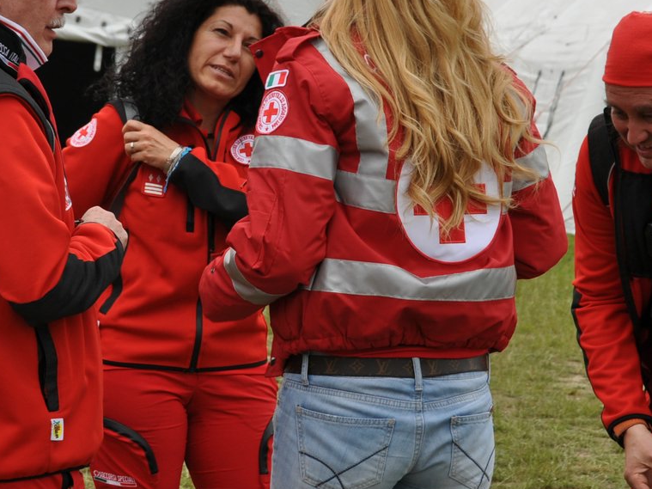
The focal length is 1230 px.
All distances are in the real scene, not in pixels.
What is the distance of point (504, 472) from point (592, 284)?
9.25 ft

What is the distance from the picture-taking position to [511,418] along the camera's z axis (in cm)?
654

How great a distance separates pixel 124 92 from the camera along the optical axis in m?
3.21

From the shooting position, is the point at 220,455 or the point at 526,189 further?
the point at 220,455

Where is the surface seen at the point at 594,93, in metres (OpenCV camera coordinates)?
(2.70, -1.53, 12.45)

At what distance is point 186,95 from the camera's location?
3.23 metres

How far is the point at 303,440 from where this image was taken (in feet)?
7.56

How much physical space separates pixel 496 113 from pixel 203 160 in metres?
0.95

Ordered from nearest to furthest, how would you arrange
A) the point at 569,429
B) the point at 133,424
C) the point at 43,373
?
1. the point at 43,373
2. the point at 133,424
3. the point at 569,429

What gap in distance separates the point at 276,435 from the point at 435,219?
0.53m

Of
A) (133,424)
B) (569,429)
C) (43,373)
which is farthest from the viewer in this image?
(569,429)

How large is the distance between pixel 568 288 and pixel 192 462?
7.33 m

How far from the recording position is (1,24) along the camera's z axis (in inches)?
88.7

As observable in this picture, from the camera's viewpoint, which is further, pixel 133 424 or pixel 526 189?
pixel 133 424

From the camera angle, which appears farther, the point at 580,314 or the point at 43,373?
the point at 580,314

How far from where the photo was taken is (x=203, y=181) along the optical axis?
3.02 m

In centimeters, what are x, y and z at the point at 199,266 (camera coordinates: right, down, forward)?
(-31, 6, 305)

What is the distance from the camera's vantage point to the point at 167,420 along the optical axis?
9.77 ft

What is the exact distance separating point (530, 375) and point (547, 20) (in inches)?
298

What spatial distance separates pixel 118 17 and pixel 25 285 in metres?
10.1

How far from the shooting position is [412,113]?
2252 millimetres

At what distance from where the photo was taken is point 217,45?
320cm

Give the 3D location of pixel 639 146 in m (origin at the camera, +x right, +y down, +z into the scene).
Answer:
(0.67, -0.21, 2.65)
